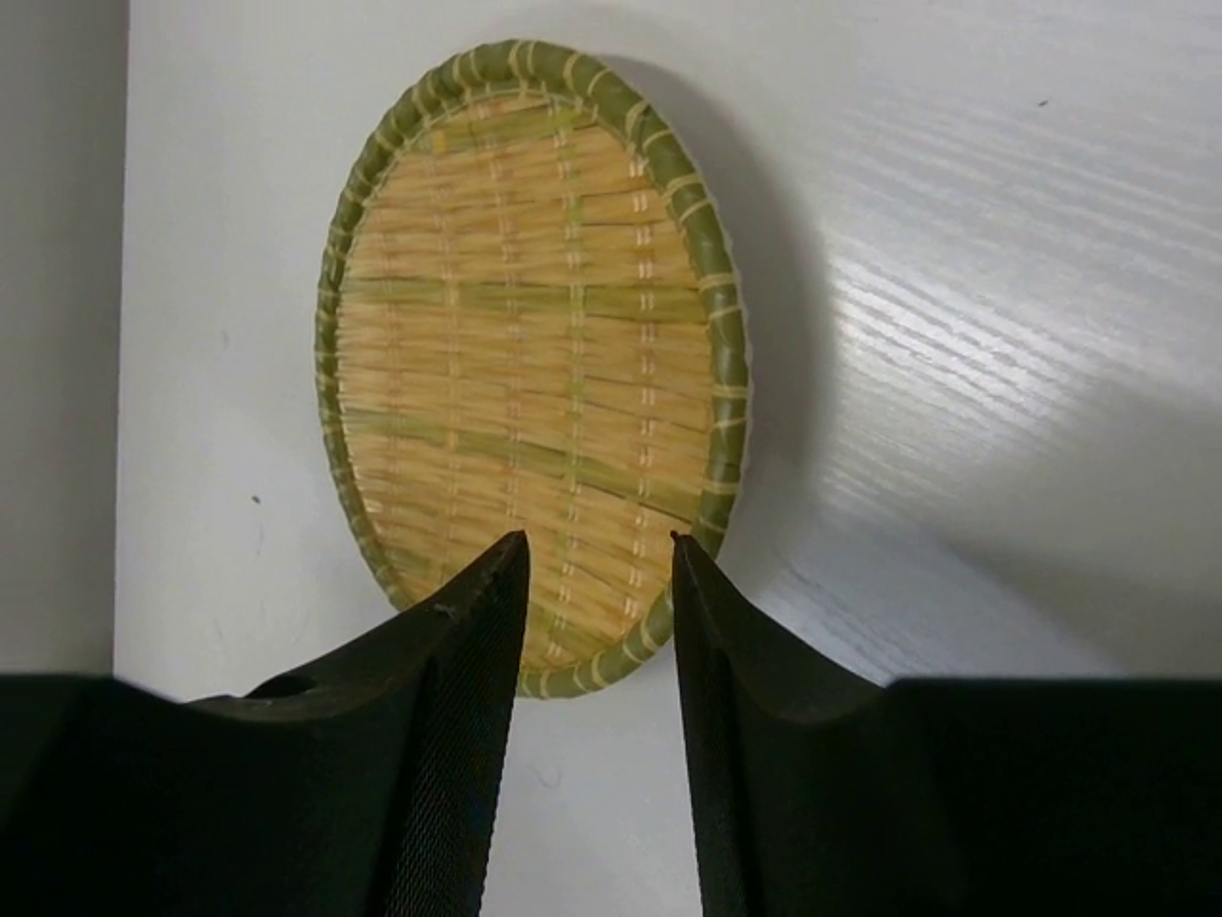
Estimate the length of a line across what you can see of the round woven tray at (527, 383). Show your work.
True size ≈ 16.8 cm
Opposite edges: (499, 43), (564, 697)
Size in pixels = √((564 - 499)² + (697 - 43)²) = 657 px
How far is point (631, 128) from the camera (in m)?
0.163
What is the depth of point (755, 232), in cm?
17.1
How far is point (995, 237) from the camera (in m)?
0.138
